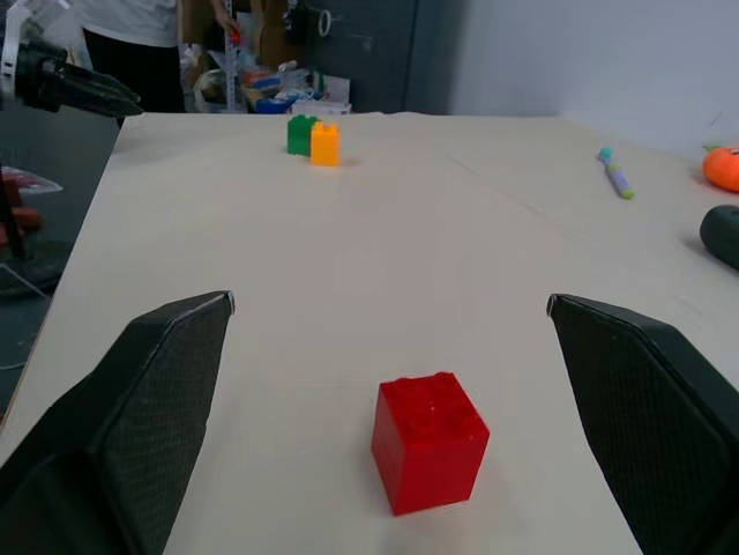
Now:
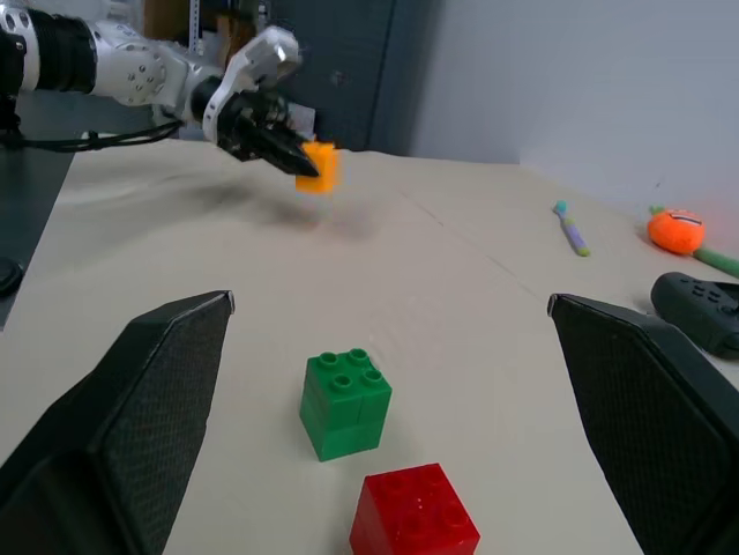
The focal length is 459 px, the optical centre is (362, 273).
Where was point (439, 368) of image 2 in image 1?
[467, 305]
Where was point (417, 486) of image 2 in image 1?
[430, 390]
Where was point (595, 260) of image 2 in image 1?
[640, 202]
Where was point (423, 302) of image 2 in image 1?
[453, 247]
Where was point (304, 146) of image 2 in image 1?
moved
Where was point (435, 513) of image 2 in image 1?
[446, 412]
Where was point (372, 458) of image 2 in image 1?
hidden
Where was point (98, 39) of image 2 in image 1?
moved
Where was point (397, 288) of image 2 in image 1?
[427, 236]
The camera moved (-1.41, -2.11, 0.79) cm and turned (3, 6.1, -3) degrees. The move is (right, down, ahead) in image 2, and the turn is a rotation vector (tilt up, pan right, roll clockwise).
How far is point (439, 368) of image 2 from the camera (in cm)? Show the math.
Same point in image 1: (467, 305)
Lens distortion: small
Without the rotation = (467, 305) rotated by (-3, -6.1, 3) degrees = (415, 333)
Shift in y = 333 - 368 = -35 px
Pixels from centre = 333 - 273 = 60 px
Depth = (focal length * move down - pixels from centre * move ahead) / shift = (459 * (-2.11) - 60 * 0.79) / (-35) = (-968.49 - 47.4) / (-35) = -1015.89 / (-35) = 29.0 cm
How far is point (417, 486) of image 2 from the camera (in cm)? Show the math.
Same point in image 1: (430, 390)
Lens distortion: small
Without the rotation = (430, 390) rotated by (-3, -6.1, 3) degrees = (374, 417)
Shift in y = 417 - 486 = -69 px
Pixels from centre = 417 - 273 = 144 px
Depth = (focal length * move down - pixels from centre * move ahead) / shift = (459 * (-2.11) - 144 * 0.79) / (-69) = (-968.49 - 113.76) / (-69) = -1082.25 / (-69) = 15.7 cm
